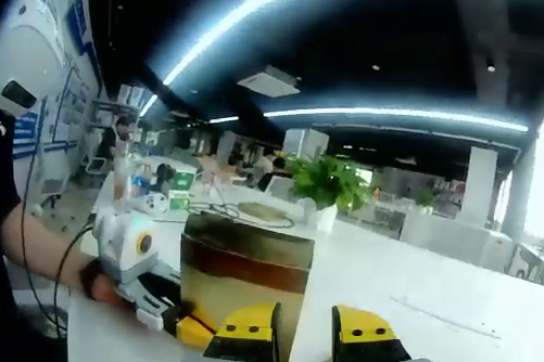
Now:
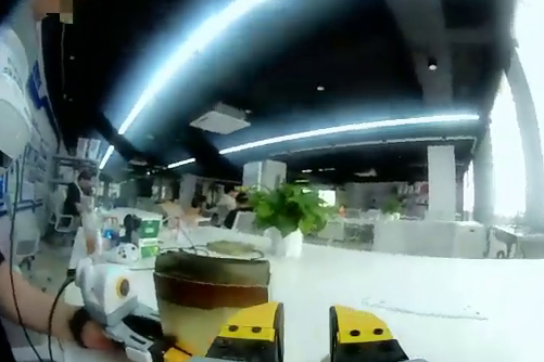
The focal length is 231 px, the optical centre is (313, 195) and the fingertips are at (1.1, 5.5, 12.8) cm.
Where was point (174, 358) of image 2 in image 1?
[188, 327]
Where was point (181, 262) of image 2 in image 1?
[212, 226]
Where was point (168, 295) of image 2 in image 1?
[191, 259]
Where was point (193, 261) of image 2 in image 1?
[225, 226]
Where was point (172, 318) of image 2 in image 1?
[192, 282]
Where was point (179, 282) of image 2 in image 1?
[205, 247]
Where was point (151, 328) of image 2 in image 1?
[168, 290]
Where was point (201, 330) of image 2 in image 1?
[222, 300]
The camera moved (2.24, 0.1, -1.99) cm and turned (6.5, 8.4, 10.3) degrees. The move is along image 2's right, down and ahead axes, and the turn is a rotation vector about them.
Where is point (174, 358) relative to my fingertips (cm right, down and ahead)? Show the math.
In image 1: (188, 327)
Lens distortion: too large to triangulate
Depth: about 16.4 cm
Right of the camera: about -14.8 cm
Down from the camera: about 17.2 cm
From the fingertips = (right, down, depth) - fingertips = (-14.8, 17.2, 16.4) - (1.1, 5.5, 12.8) = (-15.9, 11.7, 3.6) cm
Between the fingers? no
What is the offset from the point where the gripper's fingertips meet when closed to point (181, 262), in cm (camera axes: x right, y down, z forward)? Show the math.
In image 1: (212, 226)
Lens distortion: too large to triangulate
Depth: about 19.4 cm
Right of the camera: about -13.0 cm
Down from the camera: about 6.6 cm
From the fingertips = (right, down, depth) - fingertips = (-13.0, 6.6, 19.4) - (1.1, 5.5, 12.8) = (-14.1, 1.1, 6.6) cm
Between the fingers? no
